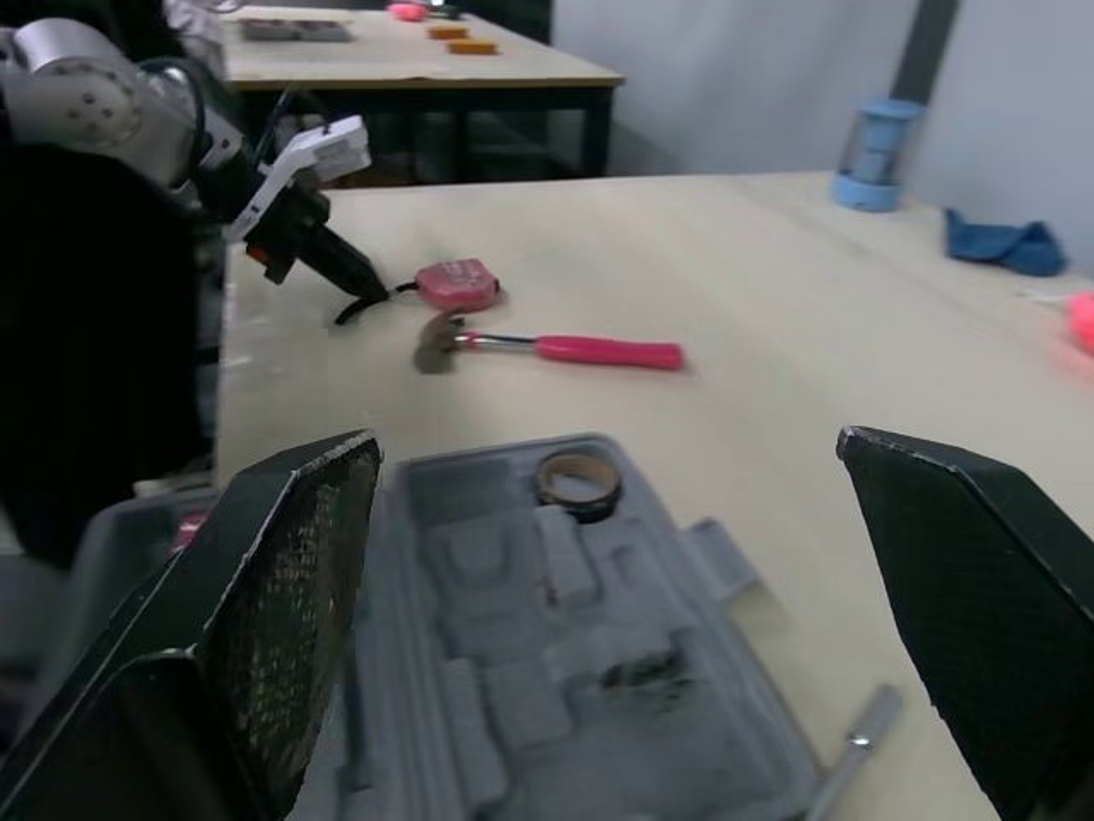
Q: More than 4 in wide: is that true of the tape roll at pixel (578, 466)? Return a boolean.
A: False
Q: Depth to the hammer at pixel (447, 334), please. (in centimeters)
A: 45.2 cm
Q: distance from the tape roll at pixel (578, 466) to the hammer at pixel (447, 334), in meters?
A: 0.162 m
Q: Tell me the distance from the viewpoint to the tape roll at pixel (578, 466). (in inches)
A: 13.3 in
